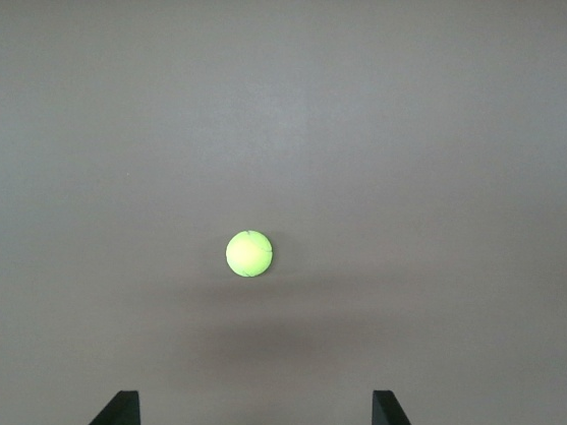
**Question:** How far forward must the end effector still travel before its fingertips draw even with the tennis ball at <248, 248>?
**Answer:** Approx. 39.0 centimeters.

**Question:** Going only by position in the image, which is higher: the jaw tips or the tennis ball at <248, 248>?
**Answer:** The tennis ball at <248, 248>.

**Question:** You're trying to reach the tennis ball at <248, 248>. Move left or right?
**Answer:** Left.

